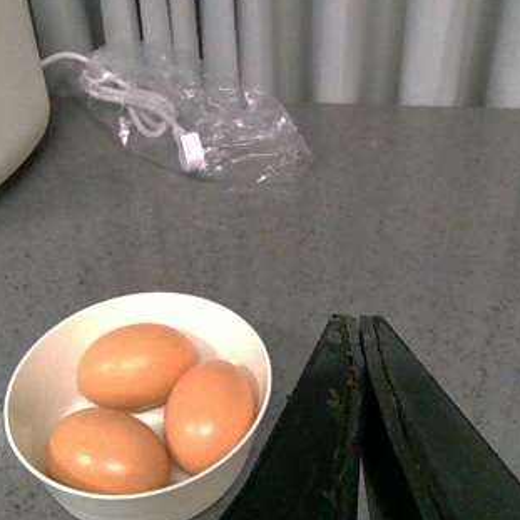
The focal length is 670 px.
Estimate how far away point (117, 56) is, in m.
0.624
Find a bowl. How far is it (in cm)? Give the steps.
Pixel: (42, 395)
Endpoints: (52, 495), (234, 313)
Size in pixels = √((234 − 52)² + (495 − 313)²) = 257 px
Physical size ≈ 11.8 cm
Distance from the camera = focal length × physical size / size in pixels = 670 × 11.8 / 257 = 30.8 cm
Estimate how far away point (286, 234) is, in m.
0.481
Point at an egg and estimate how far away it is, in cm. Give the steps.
Pixel: (209, 412)
Endpoints: (169, 450), (246, 373)
Size in pixels = √((246 − 169)² + (450 − 373)²) = 109 px
Physical size ≈ 4.7 cm
Distance from the camera = focal length × physical size / size in pixels = 670 × 4.7 / 109 = 28.9 cm
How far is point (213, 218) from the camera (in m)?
0.501
